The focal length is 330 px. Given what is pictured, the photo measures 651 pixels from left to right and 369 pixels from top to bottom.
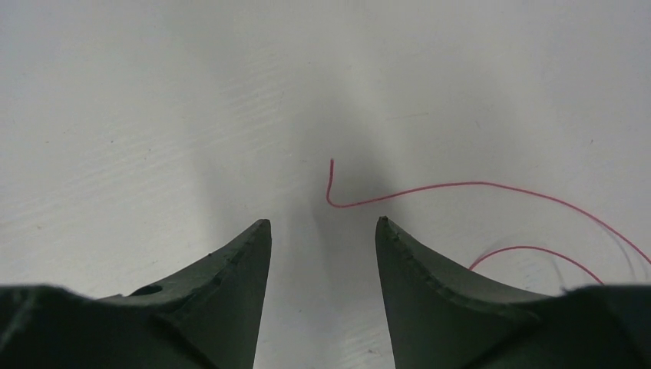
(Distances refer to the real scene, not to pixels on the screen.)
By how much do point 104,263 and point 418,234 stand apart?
17.2 centimetres

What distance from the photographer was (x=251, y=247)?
0.109 metres

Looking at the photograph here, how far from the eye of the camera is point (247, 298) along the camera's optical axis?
0.335 ft

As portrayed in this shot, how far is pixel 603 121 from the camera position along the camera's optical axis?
192mm

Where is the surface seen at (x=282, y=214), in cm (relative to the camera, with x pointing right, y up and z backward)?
(-2.2, -1.8, -18.2)

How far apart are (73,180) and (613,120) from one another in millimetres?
312

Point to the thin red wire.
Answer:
(431, 187)

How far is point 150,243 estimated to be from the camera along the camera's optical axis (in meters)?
0.179

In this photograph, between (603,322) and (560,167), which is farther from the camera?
(560,167)

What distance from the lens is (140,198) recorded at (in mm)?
181

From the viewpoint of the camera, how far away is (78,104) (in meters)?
0.186

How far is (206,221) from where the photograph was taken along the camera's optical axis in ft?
0.594

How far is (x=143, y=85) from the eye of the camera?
0.615ft

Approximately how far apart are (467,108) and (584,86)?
2.88 inches

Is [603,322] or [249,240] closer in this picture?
[603,322]

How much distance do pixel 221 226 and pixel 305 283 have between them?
5.5 centimetres

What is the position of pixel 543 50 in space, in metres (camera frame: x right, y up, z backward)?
(0.132, 0.078, -0.195)

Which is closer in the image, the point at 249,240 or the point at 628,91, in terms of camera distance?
the point at 249,240
